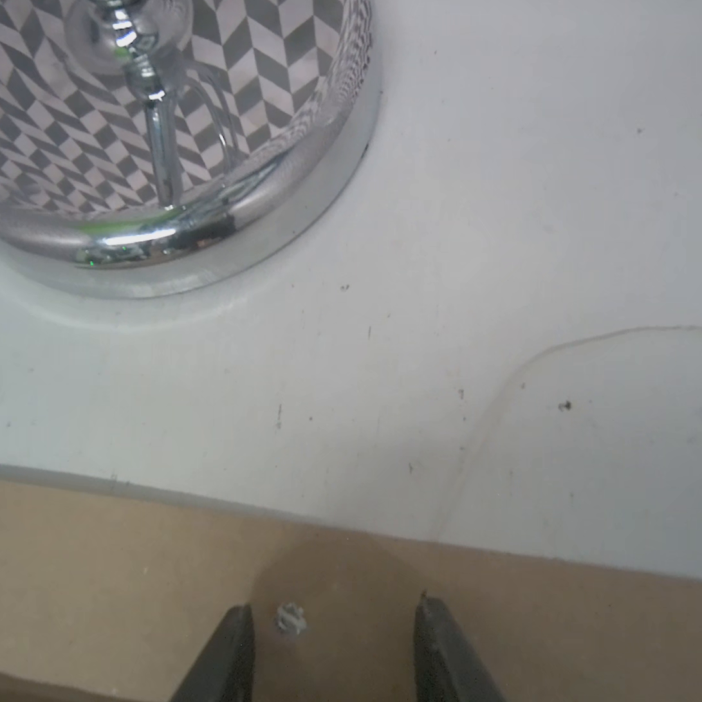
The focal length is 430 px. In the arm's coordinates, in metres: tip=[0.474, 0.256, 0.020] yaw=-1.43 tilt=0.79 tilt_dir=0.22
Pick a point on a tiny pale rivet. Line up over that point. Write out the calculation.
Tiny pale rivet: at (289, 619)
Spot straight below the gripper: (322, 615)
Error right in the image ≈ -0.007 m
Error up in the image ≈ -0.002 m
Image right, in the arm's axes = (cos(yaw), sin(yaw)) = (cos(-1.43), sin(-1.43)) = (0.140, -0.990)
Image up, in the arm's axes = (-sin(yaw), cos(yaw)) = (0.990, 0.140)
Move = error right × image right + error up × image up = -0.007 × (0.140, -0.990) + (-0.002) × (0.990, 0.140) = (-0.003, 0.007) m
Goal = tip + move = (0.474, 0.256) + (-0.003, 0.007) = (0.471, 0.263) m
Distance to move = √((-0.003)² + 0.007²) = 0.008 m
Already lined up (within 0.02 m)? 0.008 < 0.02, so yes
